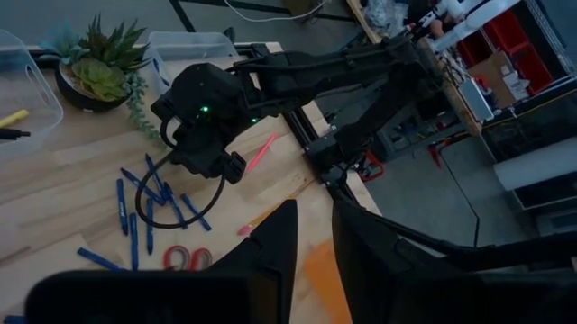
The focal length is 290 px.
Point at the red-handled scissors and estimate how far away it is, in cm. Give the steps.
Pixel: (196, 260)
Opposite edges: (163, 258), (211, 258)
Size in the image = 211 - 163 = 48 px
Real size ~ 7.8 cm
Depth = focal length * real size / size in the image = 290 * 7.8 / 48 = 47.1 cm
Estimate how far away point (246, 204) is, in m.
0.600
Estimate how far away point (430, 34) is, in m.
2.090
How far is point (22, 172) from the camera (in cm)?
37.2
